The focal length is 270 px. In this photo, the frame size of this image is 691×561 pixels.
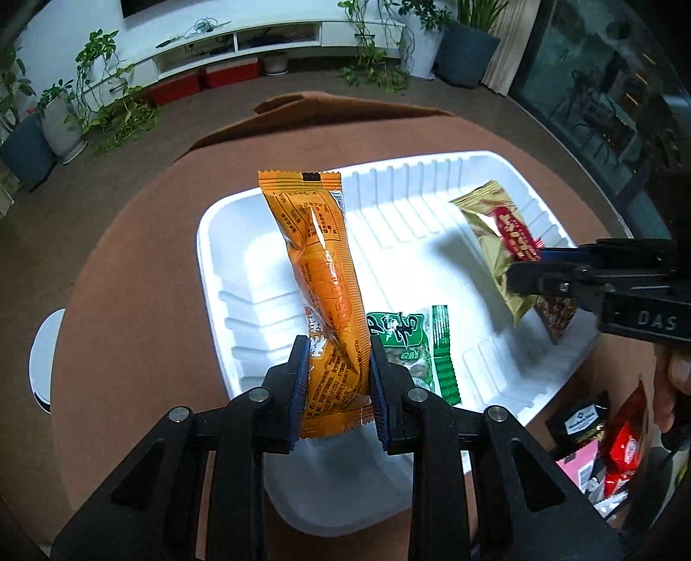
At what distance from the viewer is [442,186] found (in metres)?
0.204

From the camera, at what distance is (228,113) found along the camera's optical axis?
101.9cm

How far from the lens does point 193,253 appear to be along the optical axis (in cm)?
16.8

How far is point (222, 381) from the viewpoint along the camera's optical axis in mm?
132

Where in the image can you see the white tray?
(216, 224)

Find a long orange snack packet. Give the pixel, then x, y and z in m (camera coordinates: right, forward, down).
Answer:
(322, 276), at (-0.006, 0.104, 0.000)

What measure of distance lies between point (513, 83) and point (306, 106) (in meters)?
2.370

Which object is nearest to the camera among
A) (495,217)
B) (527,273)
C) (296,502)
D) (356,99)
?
(296,502)

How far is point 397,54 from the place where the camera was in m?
1.238

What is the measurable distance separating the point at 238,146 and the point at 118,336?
0.196 metres

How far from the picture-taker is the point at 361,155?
226 mm

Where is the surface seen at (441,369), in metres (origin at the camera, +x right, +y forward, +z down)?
(0.059, 0.137, 0.052)

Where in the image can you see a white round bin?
[45,354]

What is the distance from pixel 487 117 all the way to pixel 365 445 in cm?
180.7

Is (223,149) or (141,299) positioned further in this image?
(223,149)

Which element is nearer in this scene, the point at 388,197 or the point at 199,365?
the point at 199,365

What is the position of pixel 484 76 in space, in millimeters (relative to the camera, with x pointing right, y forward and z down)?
(1175, 1413, -1595)

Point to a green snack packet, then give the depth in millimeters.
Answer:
(405, 341), 137 millimeters

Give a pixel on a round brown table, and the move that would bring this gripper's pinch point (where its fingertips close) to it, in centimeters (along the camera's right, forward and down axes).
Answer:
[129,268], offset (-15.6, 2.6, -4.1)

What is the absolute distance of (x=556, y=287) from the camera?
0.117 m

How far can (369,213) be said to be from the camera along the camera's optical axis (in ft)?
0.634

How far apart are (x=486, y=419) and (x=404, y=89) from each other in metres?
1.681
